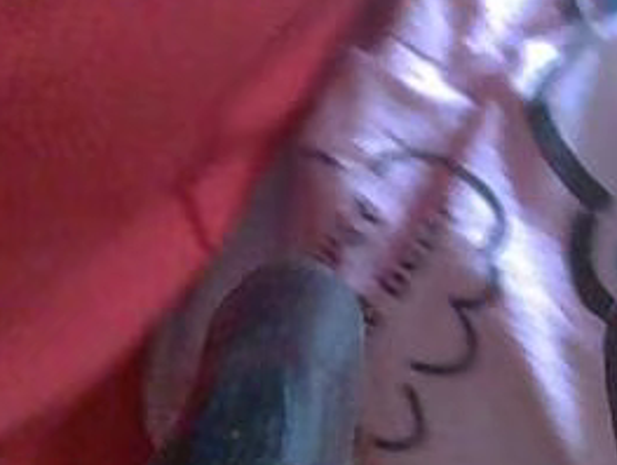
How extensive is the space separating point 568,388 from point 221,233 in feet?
0.499

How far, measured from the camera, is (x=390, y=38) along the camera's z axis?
389mm

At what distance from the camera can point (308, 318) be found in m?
0.090

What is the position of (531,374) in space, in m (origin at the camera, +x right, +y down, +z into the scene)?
(0.073, 0.047, 0.303)

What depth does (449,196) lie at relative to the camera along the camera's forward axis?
0.335m

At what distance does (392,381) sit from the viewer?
0.340 meters

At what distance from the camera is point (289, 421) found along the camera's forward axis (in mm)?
70

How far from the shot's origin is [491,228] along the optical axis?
32.2 centimetres

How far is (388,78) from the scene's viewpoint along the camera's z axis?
37.8 cm

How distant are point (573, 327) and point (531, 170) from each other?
0.059 meters

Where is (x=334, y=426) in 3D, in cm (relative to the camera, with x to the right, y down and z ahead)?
(0.2, 1.6, 7.5)

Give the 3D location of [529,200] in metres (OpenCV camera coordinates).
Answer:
(0.076, -0.011, 0.323)

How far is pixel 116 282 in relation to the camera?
31.5 centimetres

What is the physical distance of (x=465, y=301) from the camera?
320mm

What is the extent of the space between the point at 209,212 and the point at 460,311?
0.340ft
